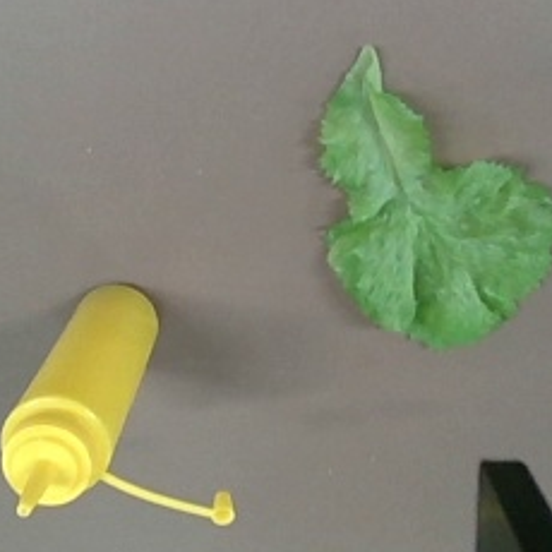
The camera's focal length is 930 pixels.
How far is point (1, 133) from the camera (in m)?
0.504
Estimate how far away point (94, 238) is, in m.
0.517
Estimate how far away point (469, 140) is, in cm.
50.0
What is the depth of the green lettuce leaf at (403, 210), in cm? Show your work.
True span ≈ 14.0 cm
Opposite edges: (322, 146), (520, 302)
Span in pixels = sqrt((520 - 322)^2 + (302 - 146)^2) = 252 px
Depth = focal length * true span / span in pixels = 930 * 14.0 / 252 = 51.7 cm
